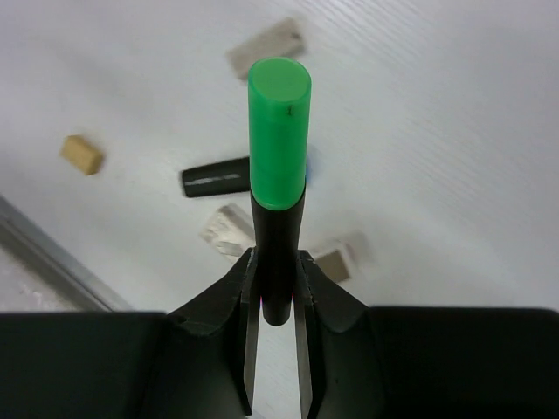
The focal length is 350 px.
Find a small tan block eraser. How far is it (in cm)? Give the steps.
Position in the image: (79, 152)
Edge pixels: (65, 141), (99, 168)
Size in pixels = √((99 - 65)² + (168 - 141)²) = 43 px
True size ≈ 3.6 cm
Distance = focal length × true size / size in pixels = 350 × 3.6 / 43 = 29.3 cm
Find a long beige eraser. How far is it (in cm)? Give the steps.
Position in the image: (280, 39)
Edge pixels: (231, 65), (299, 31)
Size in pixels = √((299 - 231)² + (65 - 31)²) = 76 px
True size ≈ 5.4 cm
Distance = focal length × true size / size in pixels = 350 × 5.4 / 76 = 24.9 cm
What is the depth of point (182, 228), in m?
0.30
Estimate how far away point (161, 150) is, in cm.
29.2
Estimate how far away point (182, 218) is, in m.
0.30
